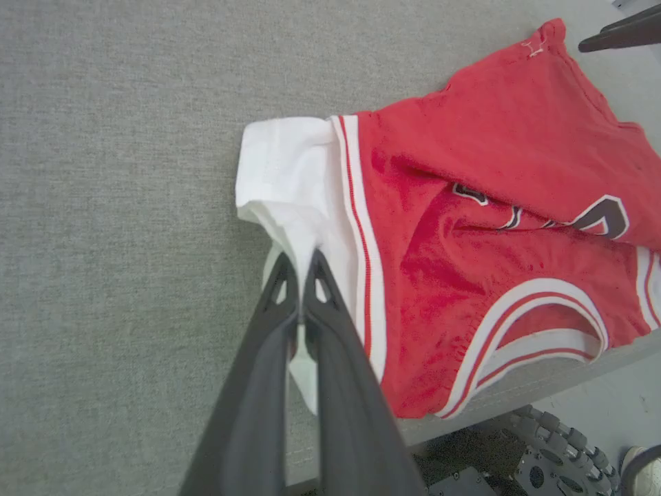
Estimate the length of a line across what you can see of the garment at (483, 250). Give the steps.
Actual size ~ 18.6 cm
Edges: (426, 96), (525, 362)
Apparent size = sqrt((525 - 426)**2 + (362 - 96)**2) = 284 px
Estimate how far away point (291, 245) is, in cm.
9.7
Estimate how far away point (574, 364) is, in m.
0.25
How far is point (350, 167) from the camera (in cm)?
17.6
